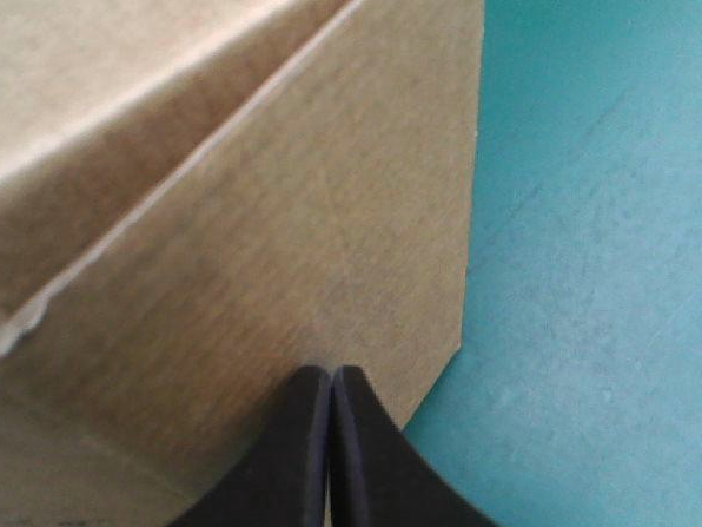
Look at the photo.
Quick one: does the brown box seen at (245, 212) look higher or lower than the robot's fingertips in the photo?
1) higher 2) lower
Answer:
1) higher
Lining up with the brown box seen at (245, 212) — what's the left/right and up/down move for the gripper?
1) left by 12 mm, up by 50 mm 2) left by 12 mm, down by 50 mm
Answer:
1) left by 12 mm, up by 50 mm
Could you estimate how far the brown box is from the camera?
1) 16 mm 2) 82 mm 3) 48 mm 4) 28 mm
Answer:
2) 82 mm
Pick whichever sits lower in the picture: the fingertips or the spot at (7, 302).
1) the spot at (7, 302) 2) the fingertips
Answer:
2) the fingertips
